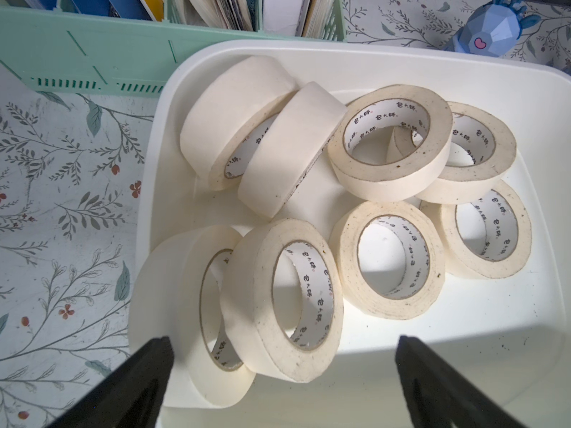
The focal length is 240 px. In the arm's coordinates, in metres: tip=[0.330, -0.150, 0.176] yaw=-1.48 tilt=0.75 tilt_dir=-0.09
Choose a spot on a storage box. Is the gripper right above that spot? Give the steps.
Storage box: pixel (494, 333)
Going straight down, the gripper lands at: (265, 323)
Offset right in the picture ≈ 0.278 m
Offset up in the picture ≈ -0.031 m
Picture right, in the arm's axes = (cos(yaw), sin(yaw)) = (cos(-1.48), sin(-1.48)) = (0.091, -0.996)
Picture up, in the arm's axes = (-sin(yaw), cos(yaw)) = (0.996, 0.091)
Move = offset right × picture right + offset up × picture up = 0.278 × (0.091, -0.996) + (-0.031) × (0.996, 0.091) = (-0.006, -0.280) m
Target = tip + move = (0.330, -0.150) + (-0.006, -0.280) = (0.324, -0.430) m
Length of the move = √((-0.006)² + (-0.280)²) = 0.280 m
Lined up (within 0.02 m)? 0.280 ≥ 0.02, so no
